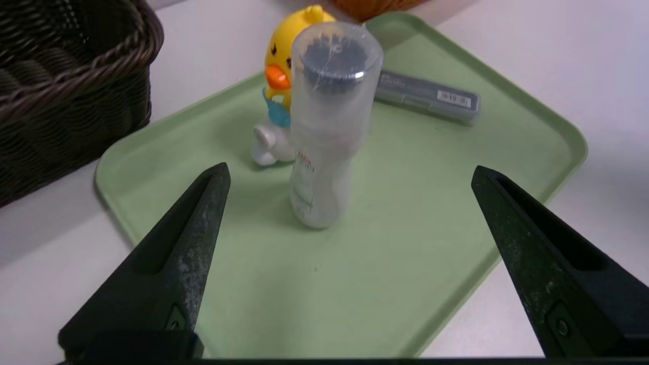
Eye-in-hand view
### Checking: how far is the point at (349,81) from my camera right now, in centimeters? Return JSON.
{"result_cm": 13}

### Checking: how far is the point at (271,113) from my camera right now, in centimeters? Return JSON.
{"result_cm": 24}

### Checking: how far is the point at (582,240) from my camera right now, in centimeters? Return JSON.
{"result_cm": 8}

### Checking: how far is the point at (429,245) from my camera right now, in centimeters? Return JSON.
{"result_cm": 26}

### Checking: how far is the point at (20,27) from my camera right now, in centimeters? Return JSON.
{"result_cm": 28}

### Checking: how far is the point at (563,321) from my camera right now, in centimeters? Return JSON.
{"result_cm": 8}

